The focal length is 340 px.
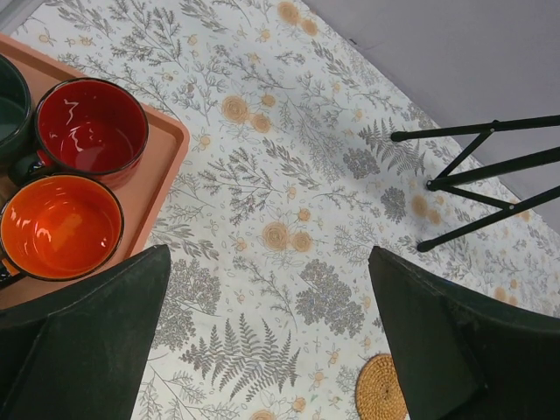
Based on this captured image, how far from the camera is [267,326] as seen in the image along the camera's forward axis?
1.450 feet

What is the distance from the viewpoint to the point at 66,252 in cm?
33.8

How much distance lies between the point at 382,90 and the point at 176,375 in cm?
54.9

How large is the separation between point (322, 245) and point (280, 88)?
24.0 cm

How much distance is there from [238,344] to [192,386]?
70 mm

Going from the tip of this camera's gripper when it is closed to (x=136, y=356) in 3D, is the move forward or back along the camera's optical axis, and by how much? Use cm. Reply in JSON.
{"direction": "back", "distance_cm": 3.6}

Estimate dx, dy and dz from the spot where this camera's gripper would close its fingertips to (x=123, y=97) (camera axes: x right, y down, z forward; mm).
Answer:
(-135, -124, 163)

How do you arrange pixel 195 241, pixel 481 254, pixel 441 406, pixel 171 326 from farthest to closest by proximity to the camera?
1. pixel 481 254
2. pixel 195 241
3. pixel 171 326
4. pixel 441 406

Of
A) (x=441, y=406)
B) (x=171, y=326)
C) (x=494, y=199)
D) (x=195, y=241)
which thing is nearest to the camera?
(x=441, y=406)

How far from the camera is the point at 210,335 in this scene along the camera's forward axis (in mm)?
409

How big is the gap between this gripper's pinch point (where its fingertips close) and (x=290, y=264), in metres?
0.326

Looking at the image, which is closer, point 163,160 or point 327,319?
point 163,160

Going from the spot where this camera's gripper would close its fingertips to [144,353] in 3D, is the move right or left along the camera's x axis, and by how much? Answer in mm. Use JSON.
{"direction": "left", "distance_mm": 45}

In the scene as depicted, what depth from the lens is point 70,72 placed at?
1.200 ft

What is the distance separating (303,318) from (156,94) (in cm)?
34.7

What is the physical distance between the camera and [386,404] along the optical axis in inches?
19.65

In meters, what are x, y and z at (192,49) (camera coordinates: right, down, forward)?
(-0.109, -0.219, 0.456)

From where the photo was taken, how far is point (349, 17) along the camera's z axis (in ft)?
1.819

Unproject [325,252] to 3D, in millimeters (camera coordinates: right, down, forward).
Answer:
(75, 57, 498)

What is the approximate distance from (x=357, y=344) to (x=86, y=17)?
0.554m

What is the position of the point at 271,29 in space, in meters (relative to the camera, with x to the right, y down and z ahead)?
(-0.002, -0.280, 0.519)

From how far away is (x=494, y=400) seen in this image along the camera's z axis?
0.069 meters

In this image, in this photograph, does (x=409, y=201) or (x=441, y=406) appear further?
(x=409, y=201)

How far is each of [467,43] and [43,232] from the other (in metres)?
0.619

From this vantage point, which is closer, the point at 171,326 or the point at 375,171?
the point at 171,326

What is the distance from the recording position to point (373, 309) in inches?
20.43

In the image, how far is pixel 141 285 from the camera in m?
0.118
